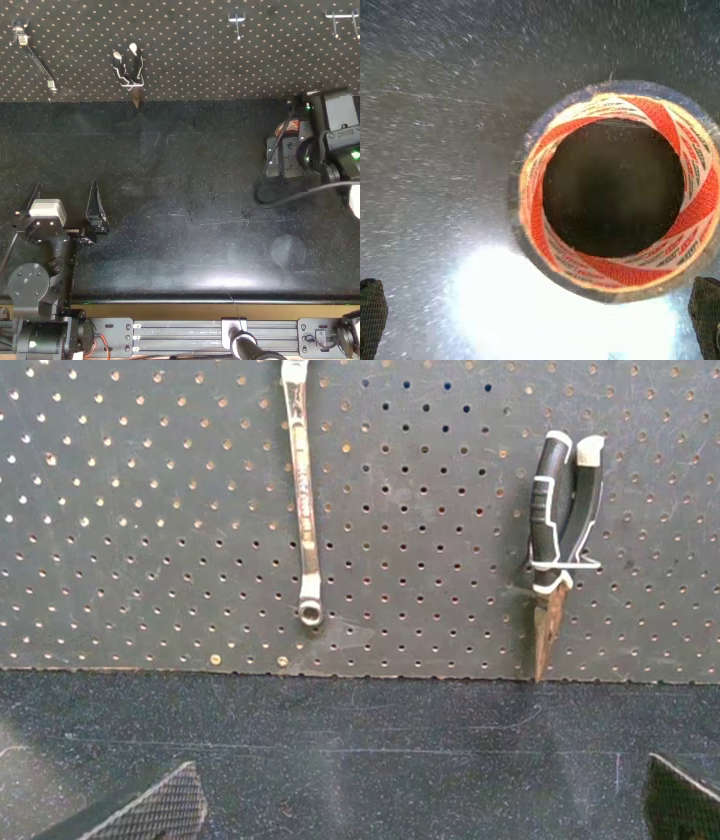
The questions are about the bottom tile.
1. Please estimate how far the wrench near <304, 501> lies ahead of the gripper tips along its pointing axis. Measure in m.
0.226 metres.
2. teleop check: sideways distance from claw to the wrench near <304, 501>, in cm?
Left 8.5 centimetres.
